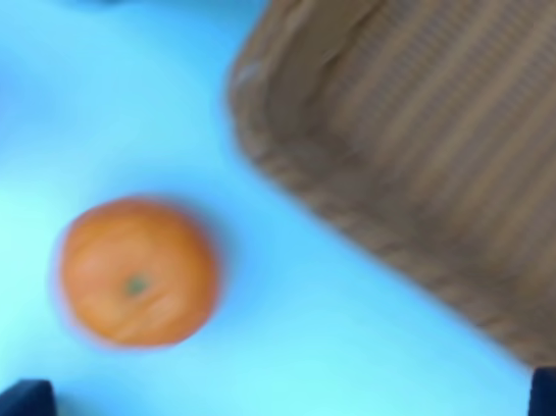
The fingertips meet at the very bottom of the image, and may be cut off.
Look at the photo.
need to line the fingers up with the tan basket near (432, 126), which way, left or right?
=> Right
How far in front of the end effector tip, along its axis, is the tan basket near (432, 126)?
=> Roughly 19.9 centimetres
